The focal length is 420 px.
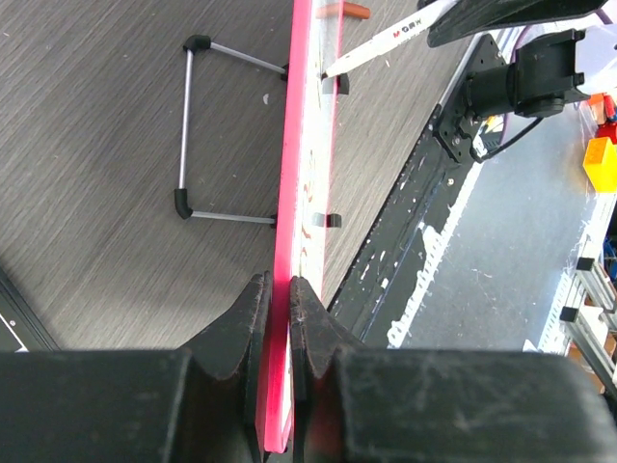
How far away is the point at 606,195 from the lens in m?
0.936

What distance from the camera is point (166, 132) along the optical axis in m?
0.340

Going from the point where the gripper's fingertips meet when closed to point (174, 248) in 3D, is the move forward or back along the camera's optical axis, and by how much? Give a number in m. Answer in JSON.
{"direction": "forward", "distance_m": 0.198}

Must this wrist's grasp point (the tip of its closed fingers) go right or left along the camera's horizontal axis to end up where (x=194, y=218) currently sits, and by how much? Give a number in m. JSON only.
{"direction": "left", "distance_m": 0.088}

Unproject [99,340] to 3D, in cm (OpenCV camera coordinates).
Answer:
(-16.2, 8.4, 31.2)

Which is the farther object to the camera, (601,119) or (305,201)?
(601,119)

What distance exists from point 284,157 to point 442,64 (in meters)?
0.508

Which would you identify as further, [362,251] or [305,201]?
[362,251]

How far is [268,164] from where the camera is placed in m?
0.402

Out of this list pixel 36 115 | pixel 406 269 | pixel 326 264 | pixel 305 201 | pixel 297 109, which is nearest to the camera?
pixel 297 109

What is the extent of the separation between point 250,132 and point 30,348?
0.249 metres

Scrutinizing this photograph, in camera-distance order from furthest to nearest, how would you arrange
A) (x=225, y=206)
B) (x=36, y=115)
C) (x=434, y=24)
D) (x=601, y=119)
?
(x=601, y=119) > (x=225, y=206) > (x=36, y=115) > (x=434, y=24)

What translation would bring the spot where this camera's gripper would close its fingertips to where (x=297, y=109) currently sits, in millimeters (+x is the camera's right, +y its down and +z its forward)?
(7, -60, -8)

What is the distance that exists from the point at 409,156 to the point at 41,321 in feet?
1.420

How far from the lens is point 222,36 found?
368 millimetres

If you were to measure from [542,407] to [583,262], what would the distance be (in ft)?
3.196

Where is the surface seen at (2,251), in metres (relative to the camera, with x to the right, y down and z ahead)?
(-0.210, 0.014, 0.272)

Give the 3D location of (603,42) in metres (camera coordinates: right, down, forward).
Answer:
(0.306, -0.196, 0.449)

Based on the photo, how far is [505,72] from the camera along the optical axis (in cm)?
54.3

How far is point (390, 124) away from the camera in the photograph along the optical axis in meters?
0.509

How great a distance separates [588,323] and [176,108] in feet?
2.860

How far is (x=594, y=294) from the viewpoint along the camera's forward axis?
2.904ft

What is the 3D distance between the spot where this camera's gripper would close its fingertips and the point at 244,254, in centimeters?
24.5

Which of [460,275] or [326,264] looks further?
[460,275]

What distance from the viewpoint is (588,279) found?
857 millimetres

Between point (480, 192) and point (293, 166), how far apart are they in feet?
1.821

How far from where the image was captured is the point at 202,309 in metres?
0.364
